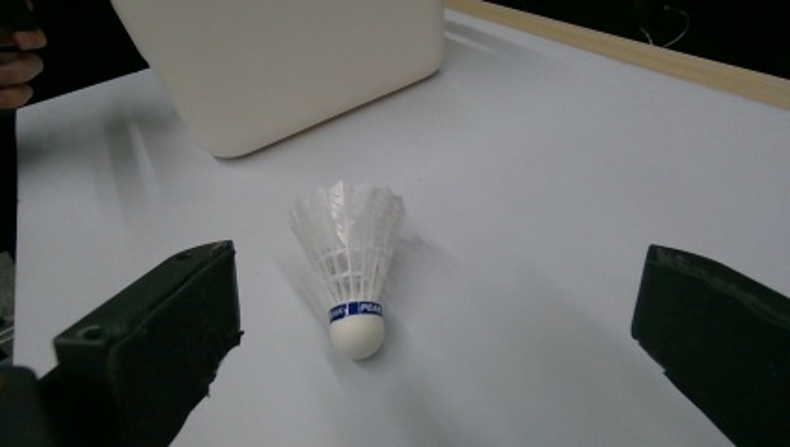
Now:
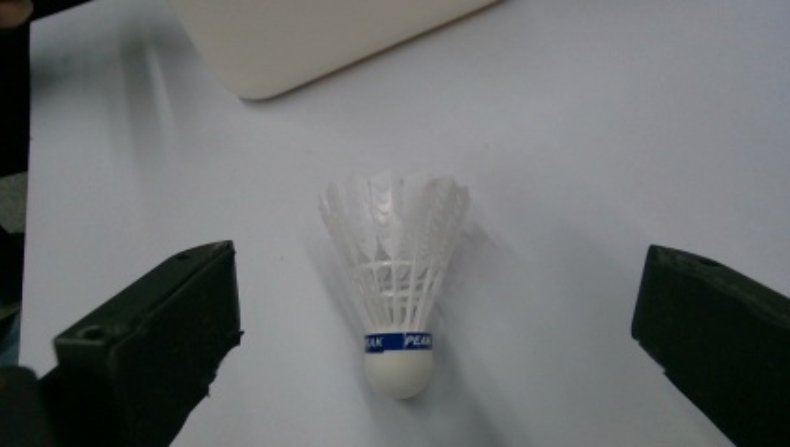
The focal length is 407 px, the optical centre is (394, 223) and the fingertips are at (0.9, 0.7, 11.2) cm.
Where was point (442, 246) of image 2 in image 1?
[385, 239]
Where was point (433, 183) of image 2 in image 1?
[374, 191]
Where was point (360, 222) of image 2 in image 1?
[322, 222]
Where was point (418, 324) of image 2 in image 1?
[370, 296]
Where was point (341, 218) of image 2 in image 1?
[307, 222]
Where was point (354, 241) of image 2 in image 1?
[318, 237]
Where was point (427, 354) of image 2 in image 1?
[379, 320]
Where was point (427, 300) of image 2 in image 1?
[377, 279]
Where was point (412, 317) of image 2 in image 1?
[365, 290]
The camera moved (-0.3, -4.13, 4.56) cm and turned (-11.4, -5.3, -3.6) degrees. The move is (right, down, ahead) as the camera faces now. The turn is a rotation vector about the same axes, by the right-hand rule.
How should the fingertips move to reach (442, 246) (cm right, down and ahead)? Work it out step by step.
In image 1: (385, 239)
Lens distortion: small
Corrected for the turn = (385, 239) rotated by (11.4, 5.3, 3.6) degrees = (424, 158)
Shift in y = 158 - 246 = -88 px
Pixels from centre = 158 - 223 = -65 px
Depth = (focal length * move down - pixels from centre * move ahead) / shift = (407 * (-4.13) - (-65) * 4.56) / (-88) = (-1680.91 - (-296.4)) / (-88) = -1384.51 / (-88) = 15.7 cm
Right of the camera = (x - centre x) * depth / focal length = (442 - 394) * 15.7 / 407 = 1.9 cm
Down from the camera = (y - centre y) * depth / focal length = (246 - 223) * 15.7 / 407 = 0.9 cm
Offset = (right, down, depth) - fingertips = (1.9, 0.9, 15.7) - (0.9, 0.7, 11.2) = (1.0, 0.2, 4.5) cm
Would the fingertips close on that exact spot? no
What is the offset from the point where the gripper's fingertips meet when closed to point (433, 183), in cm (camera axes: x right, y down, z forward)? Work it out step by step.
In image 1: (374, 191)
Lens distortion: small
Corrected for the turn = (374, 191) rotated by (11.4, 5.3, 3.6) degrees = (416, 107)
Shift in y = 107 - 183 = -76 px
Pixels from centre = 107 - 223 = -116 px
Depth = (focal length * move down - pixels from centre * move ahead) / shift = (407 * (-4.13) - (-116) * 4.56) / (-76) = (-1680.91 - (-528.96)) / (-76) = -1151.95 / (-76) = 15.2 cm
Right of the camera = (x - centre x) * depth / focal length = (433 - 394) * 15.2 / 407 = 1.5 cm
Down from the camera = (y - centre y) * depth / focal length = (183 - 223) * 15.2 / 407 = -1.5 cm
Offset = (right, down, depth) - fingertips = (1.5, -1.5, 15.2) - (0.9, 0.7, 11.2) = (0.6, -2.2, 4.0) cm
Would the fingertips close on that exact spot? no
